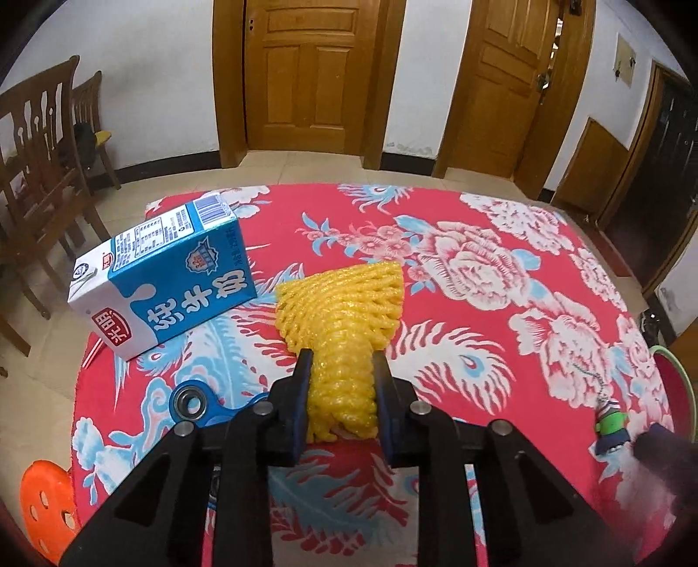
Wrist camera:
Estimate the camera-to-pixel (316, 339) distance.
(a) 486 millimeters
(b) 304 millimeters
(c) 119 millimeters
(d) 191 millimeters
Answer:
c
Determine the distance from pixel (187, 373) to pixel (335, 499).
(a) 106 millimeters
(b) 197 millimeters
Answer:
a
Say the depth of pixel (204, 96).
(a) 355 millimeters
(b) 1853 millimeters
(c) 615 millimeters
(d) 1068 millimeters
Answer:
d
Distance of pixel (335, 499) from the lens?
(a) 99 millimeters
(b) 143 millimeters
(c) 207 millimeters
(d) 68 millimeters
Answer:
a
